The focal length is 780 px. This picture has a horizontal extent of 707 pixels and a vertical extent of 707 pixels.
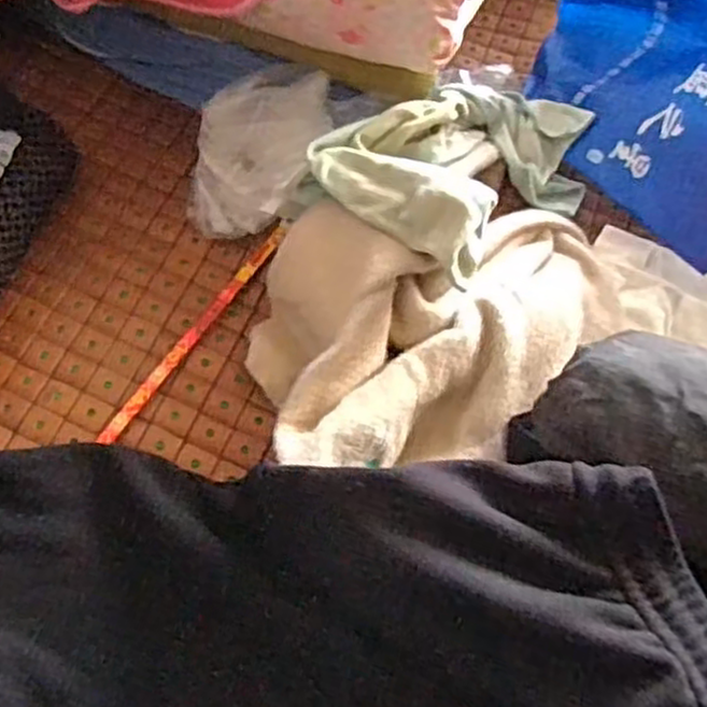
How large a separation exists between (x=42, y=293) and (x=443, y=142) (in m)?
0.46

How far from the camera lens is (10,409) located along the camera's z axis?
0.75 metres

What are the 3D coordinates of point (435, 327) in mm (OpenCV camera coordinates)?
(72, -28, 731)

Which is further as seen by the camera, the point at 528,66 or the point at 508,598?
the point at 528,66

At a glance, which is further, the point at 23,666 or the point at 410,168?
the point at 410,168

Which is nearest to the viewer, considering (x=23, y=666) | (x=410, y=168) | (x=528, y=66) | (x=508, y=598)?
(x=508, y=598)

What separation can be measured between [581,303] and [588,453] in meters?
0.20

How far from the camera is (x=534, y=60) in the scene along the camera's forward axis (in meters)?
1.01

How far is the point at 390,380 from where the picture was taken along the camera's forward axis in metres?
0.71

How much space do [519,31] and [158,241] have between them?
0.59 m

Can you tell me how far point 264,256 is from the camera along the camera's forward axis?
2.731 ft

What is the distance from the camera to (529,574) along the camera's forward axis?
58.4 cm

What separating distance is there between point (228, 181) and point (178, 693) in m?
0.50

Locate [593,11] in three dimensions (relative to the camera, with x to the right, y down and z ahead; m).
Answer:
(0.275, -0.401, 0.899)

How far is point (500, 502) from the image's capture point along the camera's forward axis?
23.29 inches

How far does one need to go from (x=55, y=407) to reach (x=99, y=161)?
0.31 meters

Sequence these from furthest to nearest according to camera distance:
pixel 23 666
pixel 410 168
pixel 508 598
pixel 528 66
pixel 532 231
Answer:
pixel 528 66
pixel 532 231
pixel 410 168
pixel 23 666
pixel 508 598

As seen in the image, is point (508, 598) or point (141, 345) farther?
point (141, 345)

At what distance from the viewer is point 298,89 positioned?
87.1 centimetres

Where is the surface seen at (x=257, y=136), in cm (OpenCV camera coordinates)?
(-11.0, -25.0, 85.6)

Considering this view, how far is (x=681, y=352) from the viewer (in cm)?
65.3

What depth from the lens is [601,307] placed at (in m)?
0.80

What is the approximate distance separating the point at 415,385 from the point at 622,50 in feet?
1.63
